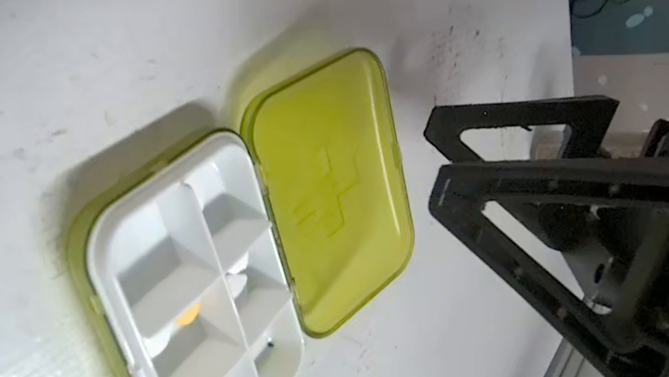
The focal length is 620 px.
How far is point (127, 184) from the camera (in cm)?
19.1
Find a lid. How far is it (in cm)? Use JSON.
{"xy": [315, 129], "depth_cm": 25.2}
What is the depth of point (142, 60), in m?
0.192
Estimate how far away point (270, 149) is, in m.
0.234
